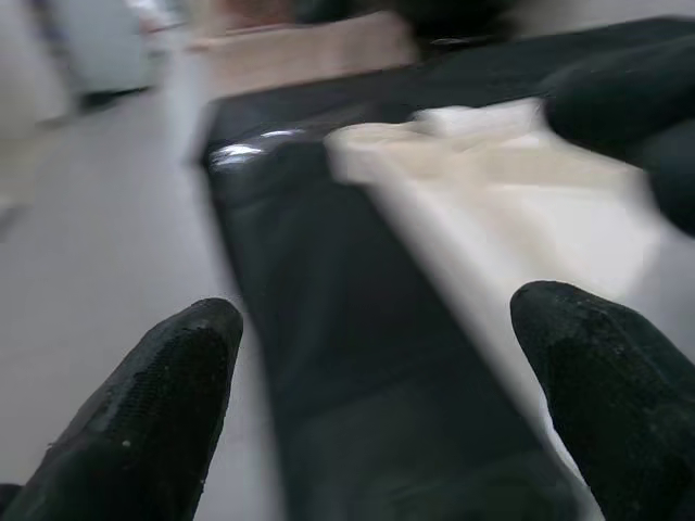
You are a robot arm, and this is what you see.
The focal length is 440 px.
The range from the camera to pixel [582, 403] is 7.4 cm.
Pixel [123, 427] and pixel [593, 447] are 7.2 cm apart.
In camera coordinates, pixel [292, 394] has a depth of 23.2 cm.
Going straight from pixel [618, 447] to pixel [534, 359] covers 2.6 cm.
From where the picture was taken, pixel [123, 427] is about 6.0 cm away.
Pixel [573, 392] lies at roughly 7.6 cm from the camera.
